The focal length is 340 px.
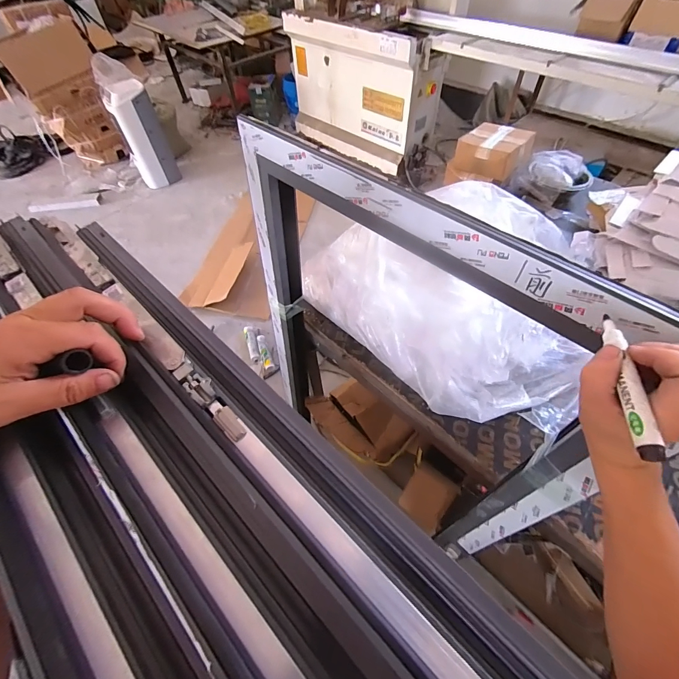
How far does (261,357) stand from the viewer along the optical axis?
181.7cm

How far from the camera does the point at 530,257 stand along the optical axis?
335 millimetres

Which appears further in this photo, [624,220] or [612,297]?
[624,220]

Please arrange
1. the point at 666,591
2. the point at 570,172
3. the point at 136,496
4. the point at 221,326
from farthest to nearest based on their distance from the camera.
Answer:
the point at 221,326 → the point at 570,172 → the point at 666,591 → the point at 136,496

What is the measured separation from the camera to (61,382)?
23.6cm

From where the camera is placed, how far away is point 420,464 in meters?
1.218

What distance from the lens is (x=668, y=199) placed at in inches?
33.84

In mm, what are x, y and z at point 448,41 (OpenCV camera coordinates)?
(684, -1870, 2125)

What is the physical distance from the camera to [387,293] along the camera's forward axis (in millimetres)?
720

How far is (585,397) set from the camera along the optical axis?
11.23 inches

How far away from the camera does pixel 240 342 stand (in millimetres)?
1972

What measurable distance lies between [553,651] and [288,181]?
1550 millimetres

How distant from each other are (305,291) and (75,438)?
73.6cm

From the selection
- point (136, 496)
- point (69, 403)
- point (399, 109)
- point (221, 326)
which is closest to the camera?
point (136, 496)

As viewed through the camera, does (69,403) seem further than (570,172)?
No

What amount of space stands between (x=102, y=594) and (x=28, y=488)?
3.75 inches

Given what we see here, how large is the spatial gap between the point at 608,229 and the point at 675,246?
0.575ft

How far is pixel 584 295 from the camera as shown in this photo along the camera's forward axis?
0.317m

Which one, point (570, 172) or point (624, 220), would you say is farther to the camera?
point (570, 172)

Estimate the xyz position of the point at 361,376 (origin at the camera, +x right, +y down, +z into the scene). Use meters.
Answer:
(0.056, 0.096, 0.868)

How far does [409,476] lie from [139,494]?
1129 mm

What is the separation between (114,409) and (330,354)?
0.670 meters

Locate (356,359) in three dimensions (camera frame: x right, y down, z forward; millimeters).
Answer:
(43, 51, 857)
